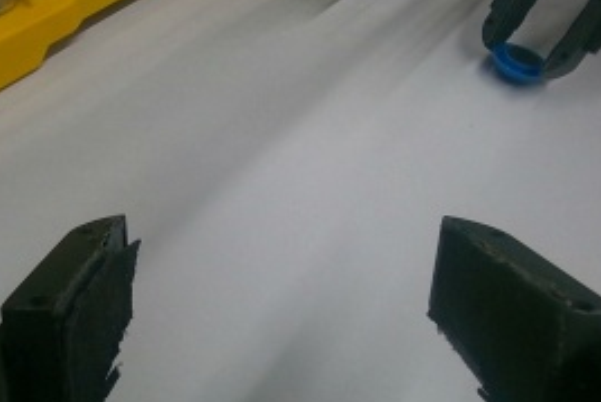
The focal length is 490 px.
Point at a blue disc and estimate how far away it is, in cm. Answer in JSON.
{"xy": [519, 64], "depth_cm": 24.9}
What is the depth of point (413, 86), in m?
0.251
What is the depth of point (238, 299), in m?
0.178
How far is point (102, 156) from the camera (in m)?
0.214
